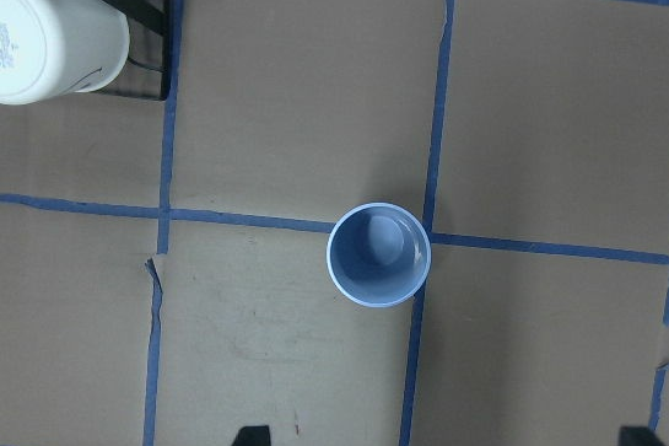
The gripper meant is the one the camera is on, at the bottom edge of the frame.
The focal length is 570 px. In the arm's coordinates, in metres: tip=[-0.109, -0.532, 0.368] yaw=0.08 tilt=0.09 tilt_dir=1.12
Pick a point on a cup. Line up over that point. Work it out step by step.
Cup: at (377, 245)
Spot straight below the gripper: (399, 299)
Gap right in the picture ≈ -0.015 m
Gap up in the picture ≈ 0.037 m
Picture right, in the arm's axes = (cos(yaw), sin(yaw)) = (cos(0.08), sin(0.08)) = (0.997, 0.080)
Picture up, in the arm's axes = (-sin(yaw), cos(yaw)) = (-0.080, 0.997)
Move = gap right * picture right + gap up * picture up = -0.015 * (0.997, 0.080) + 0.037 * (-0.080, 0.997) = (-0.018, 0.036) m
Goal = tip + move = (-0.109, -0.532) + (-0.018, 0.036) = (-0.127, -0.496) m
Distance to move = sqrt((-0.018)^2 + 0.036^2) = 0.040 m
Lined up to begin with (within 0.02 m)? 0.040 >= 0.02, so no
